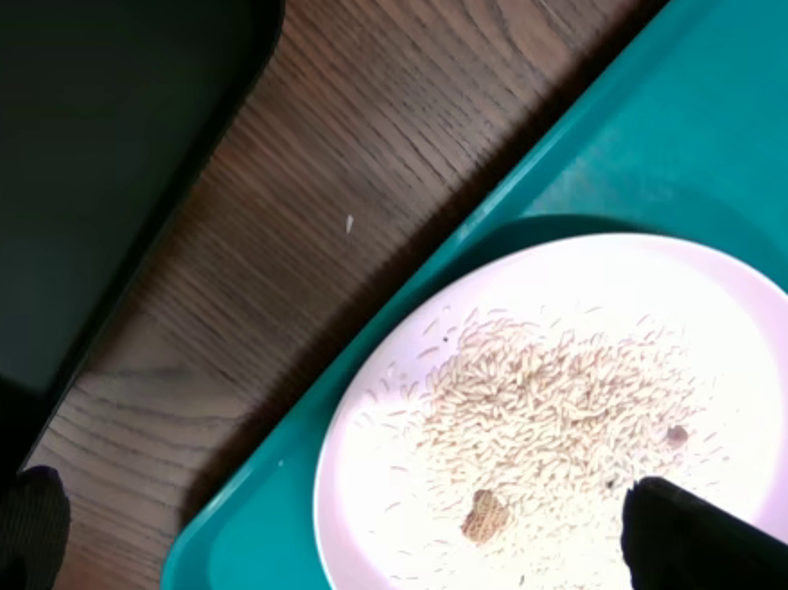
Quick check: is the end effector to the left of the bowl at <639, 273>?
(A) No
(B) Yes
B
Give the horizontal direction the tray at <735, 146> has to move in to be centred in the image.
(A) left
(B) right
A
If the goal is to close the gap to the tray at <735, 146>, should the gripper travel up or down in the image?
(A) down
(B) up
B
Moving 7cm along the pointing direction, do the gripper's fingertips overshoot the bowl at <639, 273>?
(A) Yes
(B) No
B
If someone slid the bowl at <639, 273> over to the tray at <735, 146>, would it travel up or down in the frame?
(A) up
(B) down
A
